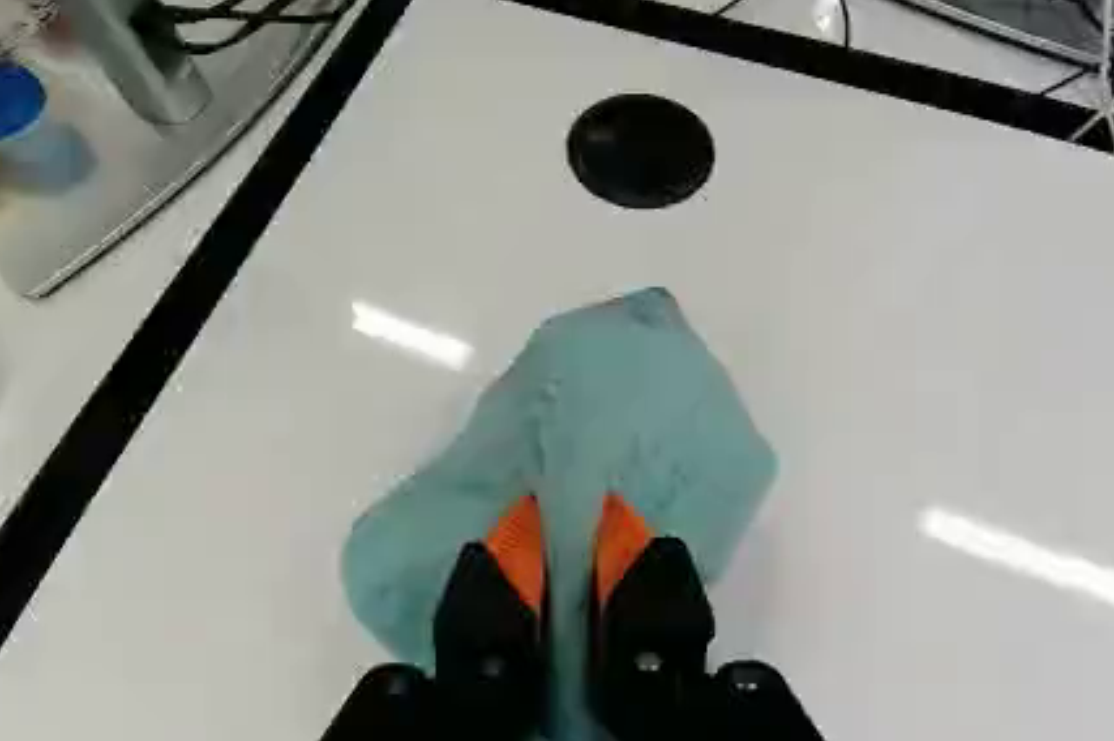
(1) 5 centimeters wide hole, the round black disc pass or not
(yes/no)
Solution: no
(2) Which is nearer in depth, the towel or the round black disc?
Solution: towel
